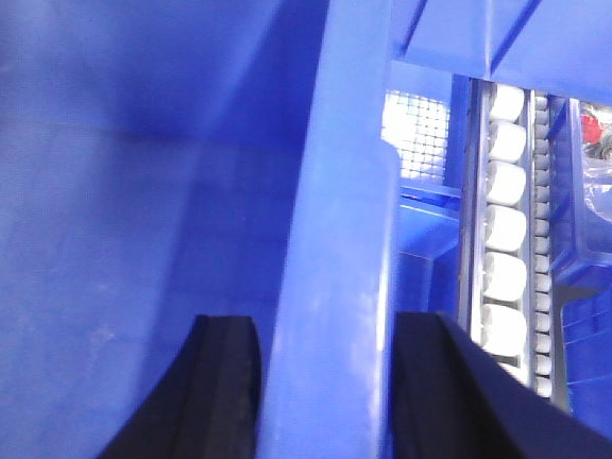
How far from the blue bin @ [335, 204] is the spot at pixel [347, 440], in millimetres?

48 mm

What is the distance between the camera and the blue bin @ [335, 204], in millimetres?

117 mm

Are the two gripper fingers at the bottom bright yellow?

No, they're dark.

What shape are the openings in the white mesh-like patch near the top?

Small squares

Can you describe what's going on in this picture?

It's a close view of blue plastic surfaces, with a rounded blue edge running down the middle. A row of white wheels in a metal rail runs down the right side, with a bit of something red beyond it. Two dark, blurry gripper fingers reach in from the bottom.

